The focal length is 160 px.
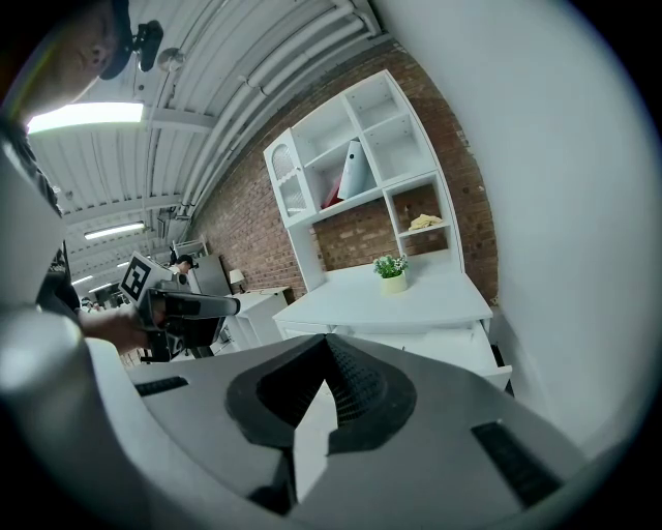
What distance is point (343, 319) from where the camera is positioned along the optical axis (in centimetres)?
64.1

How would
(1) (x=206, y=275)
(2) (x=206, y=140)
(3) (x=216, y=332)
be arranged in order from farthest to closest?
(1) (x=206, y=275) > (2) (x=206, y=140) > (3) (x=216, y=332)

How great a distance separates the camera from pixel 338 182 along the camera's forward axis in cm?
89.8

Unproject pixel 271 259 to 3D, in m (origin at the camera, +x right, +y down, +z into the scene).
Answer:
(-0.660, 0.002, 1.810)

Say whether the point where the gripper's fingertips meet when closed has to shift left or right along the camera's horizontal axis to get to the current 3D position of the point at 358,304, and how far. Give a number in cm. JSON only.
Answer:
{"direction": "right", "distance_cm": 16.1}

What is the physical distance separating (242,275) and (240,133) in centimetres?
190.4

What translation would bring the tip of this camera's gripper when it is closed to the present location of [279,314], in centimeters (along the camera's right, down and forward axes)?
(-28.3, 28.8, 80.9)

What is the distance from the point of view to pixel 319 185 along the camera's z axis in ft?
3.358

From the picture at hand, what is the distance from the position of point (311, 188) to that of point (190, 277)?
2.645 metres

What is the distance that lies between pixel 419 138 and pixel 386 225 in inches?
23.26

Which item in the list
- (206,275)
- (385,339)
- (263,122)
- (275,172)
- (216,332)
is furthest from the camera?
(206,275)

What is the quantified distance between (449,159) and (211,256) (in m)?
3.344

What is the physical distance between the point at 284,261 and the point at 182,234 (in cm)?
394.5

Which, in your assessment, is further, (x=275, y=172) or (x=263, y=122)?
(x=263, y=122)

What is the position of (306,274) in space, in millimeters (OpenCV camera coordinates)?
(-154, 121, 1194)

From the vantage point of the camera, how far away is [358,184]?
2.928 feet

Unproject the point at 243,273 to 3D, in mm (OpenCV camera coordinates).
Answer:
(-1282, 227, 2242)

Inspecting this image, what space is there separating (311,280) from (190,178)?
7.536ft

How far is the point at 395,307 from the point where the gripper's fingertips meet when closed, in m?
0.581

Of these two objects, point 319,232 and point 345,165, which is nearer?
point 345,165

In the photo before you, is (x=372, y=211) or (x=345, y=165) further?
(x=372, y=211)

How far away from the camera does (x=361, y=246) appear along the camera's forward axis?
47.37 inches

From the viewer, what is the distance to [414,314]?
0.505m

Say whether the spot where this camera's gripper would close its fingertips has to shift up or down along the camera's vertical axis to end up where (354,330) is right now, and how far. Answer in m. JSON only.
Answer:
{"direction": "down", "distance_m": 0.287}

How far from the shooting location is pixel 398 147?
2.669ft

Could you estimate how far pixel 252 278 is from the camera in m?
2.130

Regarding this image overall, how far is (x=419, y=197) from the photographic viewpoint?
899mm
